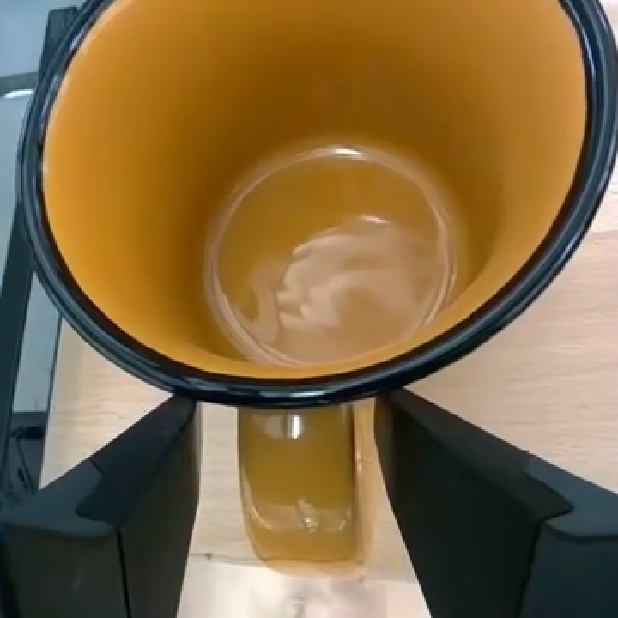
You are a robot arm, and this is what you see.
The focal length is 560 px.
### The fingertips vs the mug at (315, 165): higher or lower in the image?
Lower.

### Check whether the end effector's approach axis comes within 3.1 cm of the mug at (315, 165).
no

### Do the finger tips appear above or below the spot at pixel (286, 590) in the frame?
Above.

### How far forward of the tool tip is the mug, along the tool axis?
Approximately 5.3 cm.

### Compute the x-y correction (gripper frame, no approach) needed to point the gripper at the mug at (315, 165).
Right by 1.1 cm, up by 4.2 cm.

